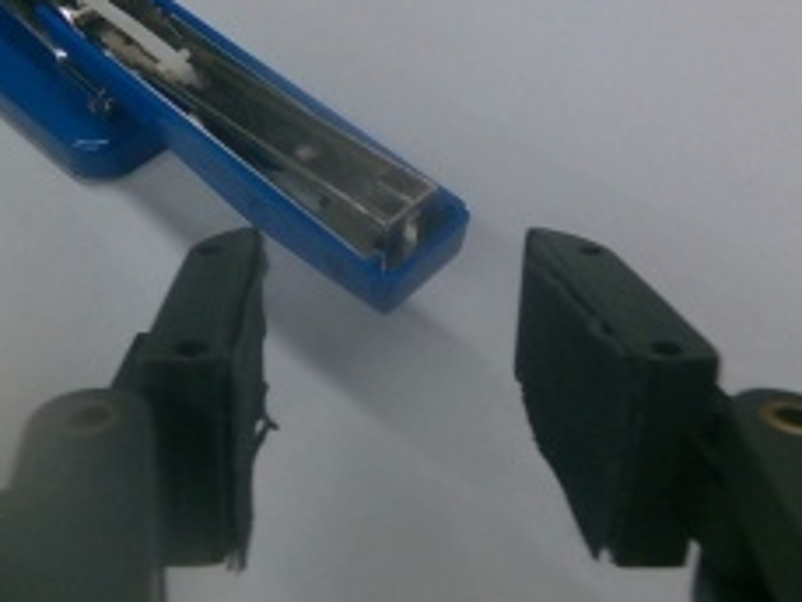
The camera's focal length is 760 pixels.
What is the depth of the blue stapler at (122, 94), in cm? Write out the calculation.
Actual size: about 4.8 cm
Edge pixels: (69, 170), (184, 7)
Size in the image = sqrt((184 - 69)^2 + (170 - 7)^2) = 199 px
Distance from the camera = focal length * actual size / size in the image = 760 * 4.8 / 199 = 18.3 cm
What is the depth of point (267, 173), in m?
0.147
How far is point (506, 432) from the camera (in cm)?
15.0
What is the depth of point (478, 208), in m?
0.185
